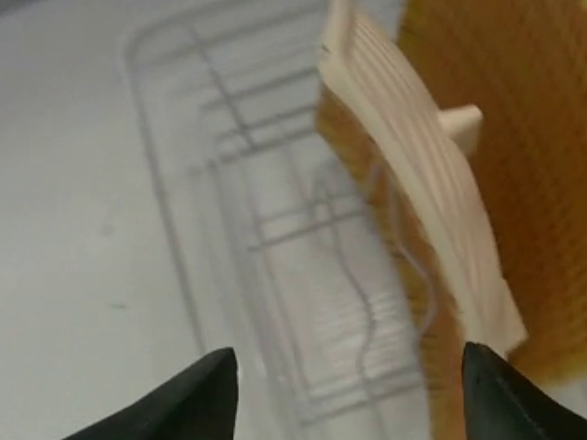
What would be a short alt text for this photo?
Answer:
Wooden item in a wire rack
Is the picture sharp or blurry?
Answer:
Blurry
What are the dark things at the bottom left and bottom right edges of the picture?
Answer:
The gripper's fingers
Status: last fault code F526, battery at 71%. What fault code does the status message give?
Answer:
F526
Depth estimate for the point near (572, 171), please. Use millimetres.
Answer:
244mm.
